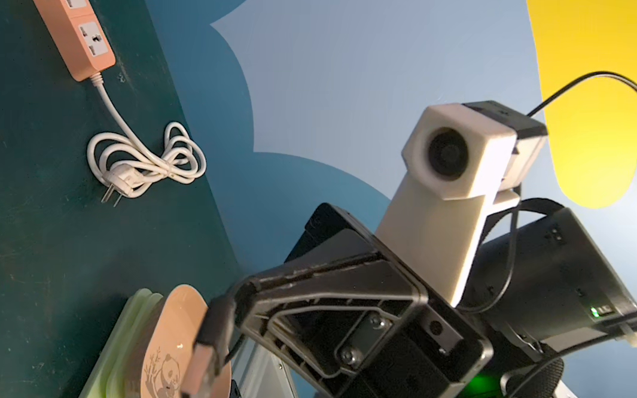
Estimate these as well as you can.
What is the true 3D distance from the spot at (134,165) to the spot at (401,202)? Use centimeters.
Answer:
32 centimetres
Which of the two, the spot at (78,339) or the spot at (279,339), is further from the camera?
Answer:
the spot at (78,339)
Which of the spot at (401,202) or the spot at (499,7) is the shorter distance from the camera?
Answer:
the spot at (401,202)
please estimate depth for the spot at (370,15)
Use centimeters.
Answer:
59 centimetres
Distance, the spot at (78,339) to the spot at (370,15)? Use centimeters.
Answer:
53 centimetres
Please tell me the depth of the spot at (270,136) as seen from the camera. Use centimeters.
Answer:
65 centimetres
